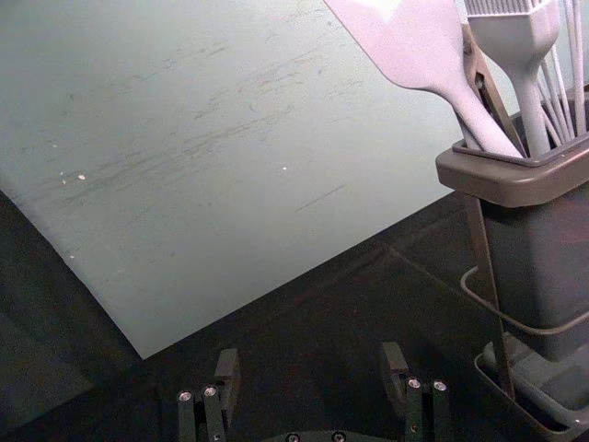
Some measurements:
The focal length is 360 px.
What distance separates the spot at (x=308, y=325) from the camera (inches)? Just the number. 14.5
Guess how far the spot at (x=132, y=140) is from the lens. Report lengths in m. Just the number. 0.610
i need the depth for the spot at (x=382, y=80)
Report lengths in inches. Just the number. 28.6
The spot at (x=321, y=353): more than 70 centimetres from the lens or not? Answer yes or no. no
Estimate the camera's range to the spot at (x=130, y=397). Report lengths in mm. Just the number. 377
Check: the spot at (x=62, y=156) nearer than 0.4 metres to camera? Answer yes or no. no
